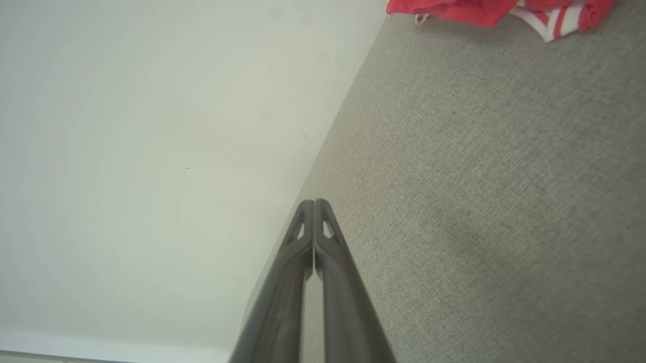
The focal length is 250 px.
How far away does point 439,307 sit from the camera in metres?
0.160

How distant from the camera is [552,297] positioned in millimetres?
112

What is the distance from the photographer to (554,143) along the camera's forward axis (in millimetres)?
127

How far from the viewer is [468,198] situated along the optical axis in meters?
0.162

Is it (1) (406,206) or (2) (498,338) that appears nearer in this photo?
(2) (498,338)

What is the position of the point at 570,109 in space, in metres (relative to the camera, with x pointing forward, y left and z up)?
(0.123, -0.129, 0.048)

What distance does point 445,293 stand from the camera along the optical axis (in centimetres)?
15.8

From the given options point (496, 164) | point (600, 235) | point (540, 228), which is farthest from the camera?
point (496, 164)

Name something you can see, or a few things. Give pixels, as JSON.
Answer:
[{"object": "garment", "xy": [499, 10]}]

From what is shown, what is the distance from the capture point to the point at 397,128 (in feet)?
0.838

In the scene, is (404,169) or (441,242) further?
(404,169)

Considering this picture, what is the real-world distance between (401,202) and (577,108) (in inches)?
4.90

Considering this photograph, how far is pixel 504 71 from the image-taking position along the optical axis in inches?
6.38

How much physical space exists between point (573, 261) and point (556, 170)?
46 millimetres

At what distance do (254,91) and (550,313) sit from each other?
499 millimetres

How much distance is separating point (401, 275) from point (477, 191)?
83 mm

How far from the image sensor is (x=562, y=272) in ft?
0.364

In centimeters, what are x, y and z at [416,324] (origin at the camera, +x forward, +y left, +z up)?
(17.1, -6.4, -8.7)
